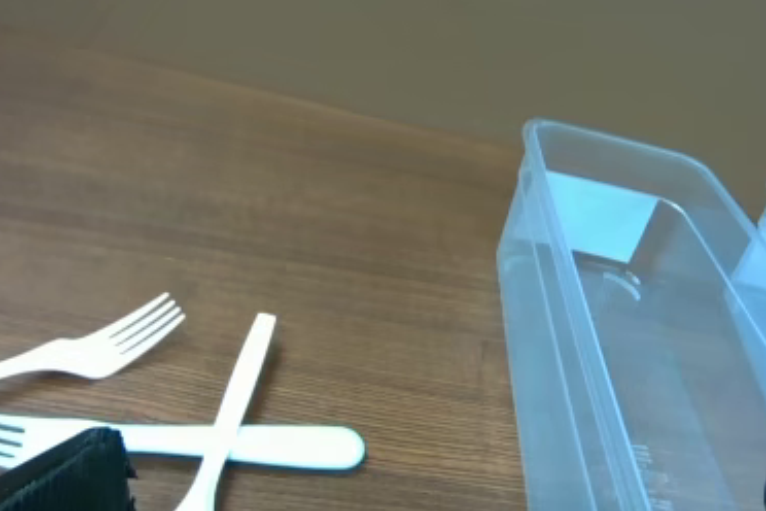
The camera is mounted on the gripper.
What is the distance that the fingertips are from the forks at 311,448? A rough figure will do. about 21 centimeters
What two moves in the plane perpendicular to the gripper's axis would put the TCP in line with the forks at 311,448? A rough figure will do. left: 6 centimeters, down: 14 centimeters
